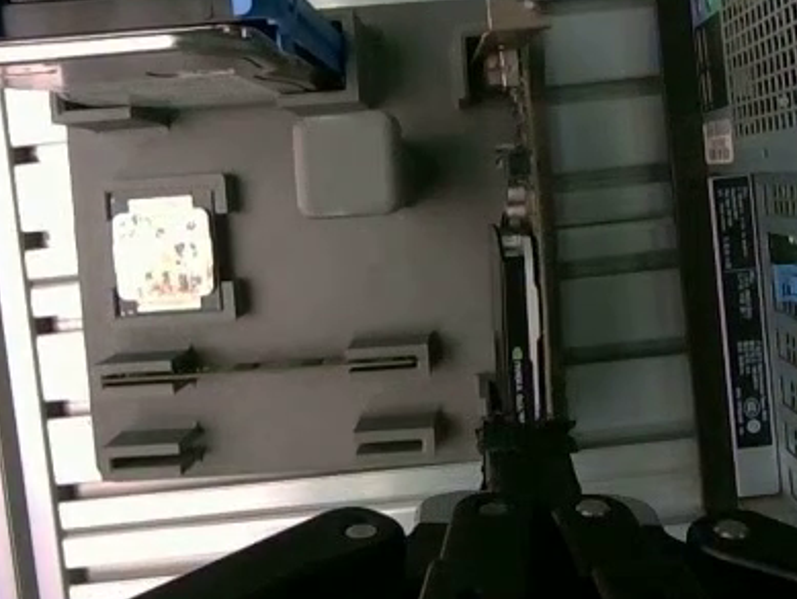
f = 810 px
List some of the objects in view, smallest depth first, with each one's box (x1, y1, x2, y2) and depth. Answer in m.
gray rounded square block: [293, 111, 404, 217], 0.223 m
square CPU chip: [107, 174, 238, 322], 0.350 m

